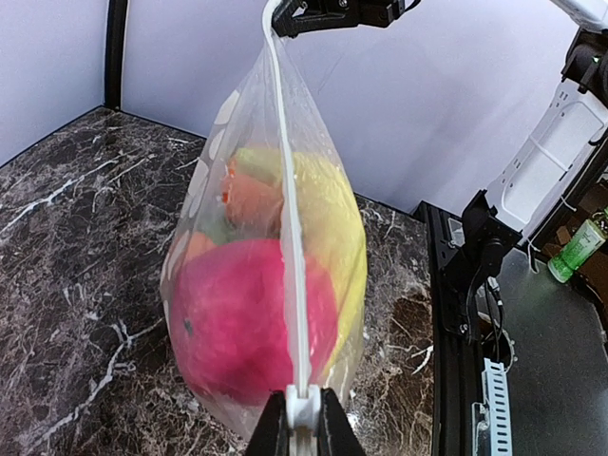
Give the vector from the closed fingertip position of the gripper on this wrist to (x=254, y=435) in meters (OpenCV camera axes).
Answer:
(-0.012, -0.005, -0.026)

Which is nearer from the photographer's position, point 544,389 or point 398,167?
point 544,389

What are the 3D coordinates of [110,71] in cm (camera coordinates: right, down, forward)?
(-40.5, -34.4, 57.6)

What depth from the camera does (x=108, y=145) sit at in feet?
1.598

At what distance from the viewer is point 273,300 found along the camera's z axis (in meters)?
0.106

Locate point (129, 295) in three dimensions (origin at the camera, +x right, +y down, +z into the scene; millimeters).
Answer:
(-177, 71, 312)

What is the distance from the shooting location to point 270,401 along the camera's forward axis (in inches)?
3.22

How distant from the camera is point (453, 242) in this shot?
536mm

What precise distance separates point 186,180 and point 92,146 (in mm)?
195

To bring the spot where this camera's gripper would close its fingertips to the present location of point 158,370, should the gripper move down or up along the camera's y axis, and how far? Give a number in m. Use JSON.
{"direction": "down", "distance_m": 0.077}

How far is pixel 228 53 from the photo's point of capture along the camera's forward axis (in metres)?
0.537

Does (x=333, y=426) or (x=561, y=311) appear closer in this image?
(x=333, y=426)

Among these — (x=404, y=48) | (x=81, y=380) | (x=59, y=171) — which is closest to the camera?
(x=81, y=380)

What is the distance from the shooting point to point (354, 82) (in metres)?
0.529

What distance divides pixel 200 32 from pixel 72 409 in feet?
2.009

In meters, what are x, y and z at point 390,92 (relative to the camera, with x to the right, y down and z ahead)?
(0.167, -0.241, 0.524)

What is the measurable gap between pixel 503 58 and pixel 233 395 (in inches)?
24.04

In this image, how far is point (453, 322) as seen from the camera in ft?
1.307

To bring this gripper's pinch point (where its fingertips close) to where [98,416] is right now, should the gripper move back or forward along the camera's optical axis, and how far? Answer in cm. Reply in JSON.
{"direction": "forward", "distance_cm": 12.2}

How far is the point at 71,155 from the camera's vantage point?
1.449 ft

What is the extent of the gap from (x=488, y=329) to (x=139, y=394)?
0.462m

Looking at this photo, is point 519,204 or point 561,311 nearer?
point 519,204

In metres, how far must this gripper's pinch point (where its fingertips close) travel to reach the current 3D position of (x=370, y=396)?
0.255

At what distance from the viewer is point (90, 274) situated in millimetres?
313

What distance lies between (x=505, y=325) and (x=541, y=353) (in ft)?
0.289

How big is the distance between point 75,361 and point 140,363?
6.6 cm

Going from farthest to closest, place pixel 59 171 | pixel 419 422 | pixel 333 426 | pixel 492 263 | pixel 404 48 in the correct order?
pixel 404 48
pixel 59 171
pixel 492 263
pixel 419 422
pixel 333 426
